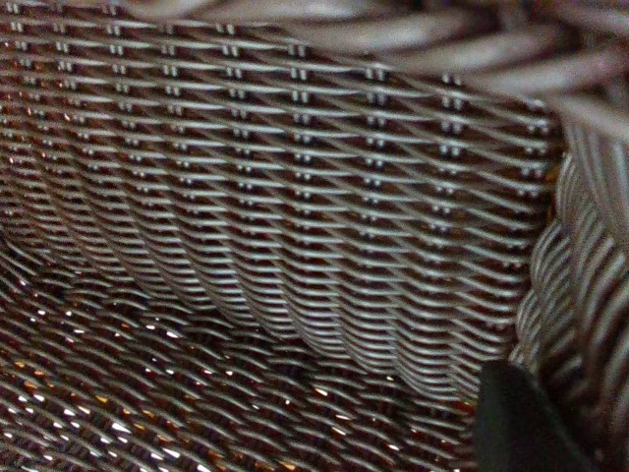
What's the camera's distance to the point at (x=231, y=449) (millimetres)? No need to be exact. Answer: 238 mm
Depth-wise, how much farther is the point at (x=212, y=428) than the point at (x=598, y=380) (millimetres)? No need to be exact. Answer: 131 mm
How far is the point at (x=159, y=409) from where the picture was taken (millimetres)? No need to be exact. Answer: 253 mm
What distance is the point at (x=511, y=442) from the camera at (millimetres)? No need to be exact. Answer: 93 mm
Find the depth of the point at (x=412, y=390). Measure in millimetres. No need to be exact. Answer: 242 mm
